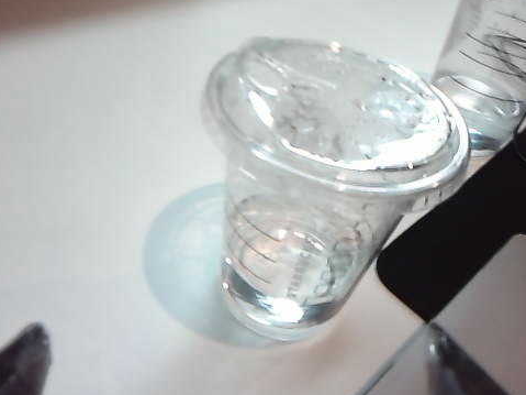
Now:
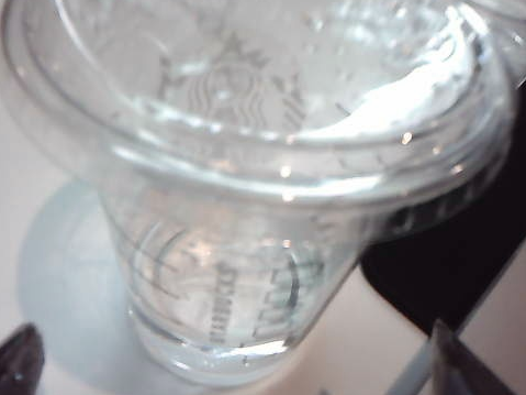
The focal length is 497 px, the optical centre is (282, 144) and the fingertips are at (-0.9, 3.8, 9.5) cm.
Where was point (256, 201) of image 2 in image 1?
[323, 189]
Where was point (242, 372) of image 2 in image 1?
[296, 332]
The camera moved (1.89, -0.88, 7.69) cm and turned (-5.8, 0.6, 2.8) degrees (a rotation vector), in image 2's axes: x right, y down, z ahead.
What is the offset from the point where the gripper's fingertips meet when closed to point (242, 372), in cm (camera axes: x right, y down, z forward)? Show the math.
In image 1: (296, 332)
Lens distortion: small
With the camera's turn undone = (296, 332) rotated by (5.8, -0.6, -2.8) degrees = (298, 276)
Parallax in y = 276 − 372 = -96 px
Pixels from centre = 276 − 144 = 132 px
Depth = (focal length × move down − pixels from centre × move ahead) / parallax = (497 × (-0.88) − 132 × 7.69) / (-96) = (-437.36 − 1015.08) / (-96) = -1452.44 / (-96) = 15.1 cm
Right of the camera = (x − centre x) × depth / focal length = (242 − 282) × 15.1 / 497 = -1.2 cm
Down from the camera = (y − centre y) × depth / focal length = (372 − 144) × 15.1 / 497 = 6.9 cm
Offset = (right, down, depth) − fingertips = (-1.2, 6.9, 15.1) − (-0.9, 3.8, 9.5) = (-0.3, 3.1, 5.6) cm
Between the fingers? no
